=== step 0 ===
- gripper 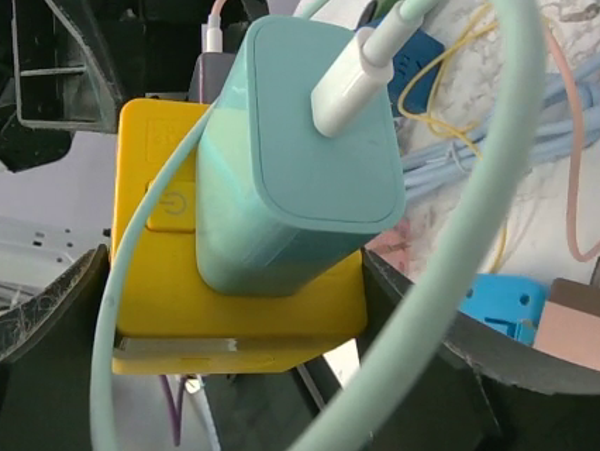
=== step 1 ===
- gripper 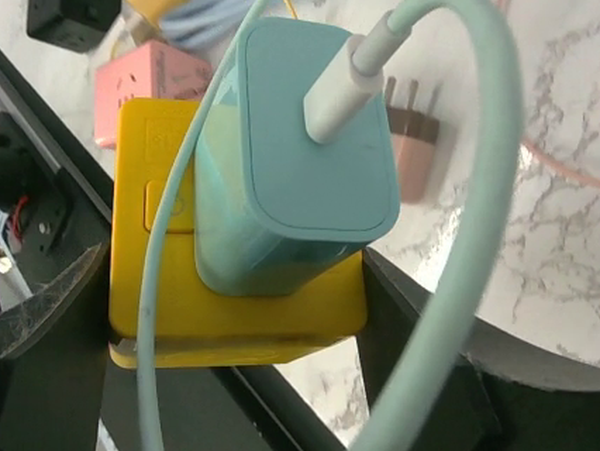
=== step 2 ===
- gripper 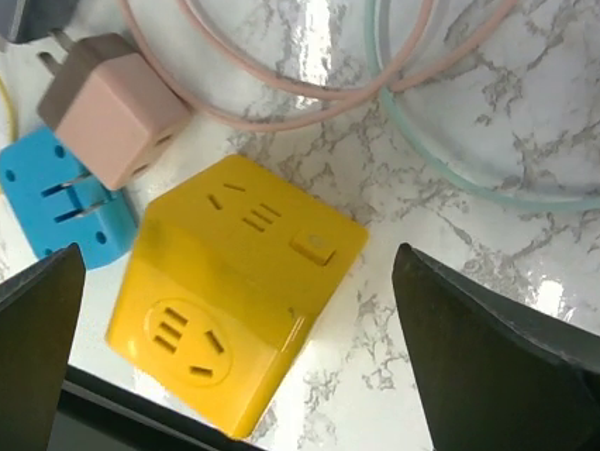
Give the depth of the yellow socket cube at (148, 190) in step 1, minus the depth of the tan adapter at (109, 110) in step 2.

-6.4 cm.

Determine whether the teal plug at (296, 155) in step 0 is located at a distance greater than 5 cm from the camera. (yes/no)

Yes.

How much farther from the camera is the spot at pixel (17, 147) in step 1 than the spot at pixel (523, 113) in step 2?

36.4 cm.

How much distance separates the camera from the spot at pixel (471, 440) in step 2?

10.7 cm.

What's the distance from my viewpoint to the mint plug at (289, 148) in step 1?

8.9 cm.

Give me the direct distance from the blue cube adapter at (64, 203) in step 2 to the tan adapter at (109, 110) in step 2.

6.2 cm.

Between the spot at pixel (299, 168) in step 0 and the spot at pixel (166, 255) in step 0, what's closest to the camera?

The spot at pixel (299, 168) in step 0.

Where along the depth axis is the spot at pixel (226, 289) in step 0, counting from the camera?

11.6 cm.

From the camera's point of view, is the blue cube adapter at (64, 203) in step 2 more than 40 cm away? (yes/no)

No.

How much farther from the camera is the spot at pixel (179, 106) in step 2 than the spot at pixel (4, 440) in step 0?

12.4 cm.

